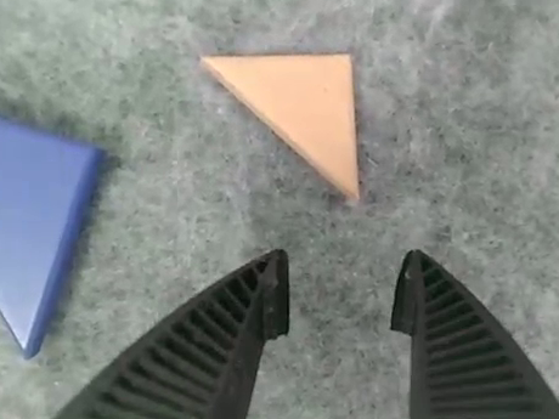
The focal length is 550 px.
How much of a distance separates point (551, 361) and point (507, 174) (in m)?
0.050

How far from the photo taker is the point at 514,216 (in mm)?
138

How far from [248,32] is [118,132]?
39 millimetres

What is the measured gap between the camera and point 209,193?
133mm

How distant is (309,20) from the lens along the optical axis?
132mm

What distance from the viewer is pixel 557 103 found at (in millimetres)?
137

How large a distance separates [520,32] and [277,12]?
0.063 m

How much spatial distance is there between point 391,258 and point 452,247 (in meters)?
0.016

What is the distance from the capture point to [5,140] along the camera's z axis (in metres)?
0.121

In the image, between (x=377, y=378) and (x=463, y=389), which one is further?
(x=377, y=378)

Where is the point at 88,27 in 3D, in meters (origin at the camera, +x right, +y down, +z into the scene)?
(-0.044, -0.042, 0.130)

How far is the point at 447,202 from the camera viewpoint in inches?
5.38

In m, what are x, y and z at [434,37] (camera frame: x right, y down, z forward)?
(0.039, -0.044, 0.134)

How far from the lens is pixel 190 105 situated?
0.132 metres

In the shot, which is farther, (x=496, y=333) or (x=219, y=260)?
(x=219, y=260)

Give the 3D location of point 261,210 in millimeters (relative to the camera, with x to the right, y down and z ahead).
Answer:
(-4, 0, 134)

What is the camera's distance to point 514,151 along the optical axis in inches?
5.39

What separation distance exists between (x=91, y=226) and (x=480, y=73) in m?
0.102

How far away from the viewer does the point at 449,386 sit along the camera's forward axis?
0.091m

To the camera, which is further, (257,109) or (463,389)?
(257,109)

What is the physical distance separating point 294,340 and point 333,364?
1.2 centimetres
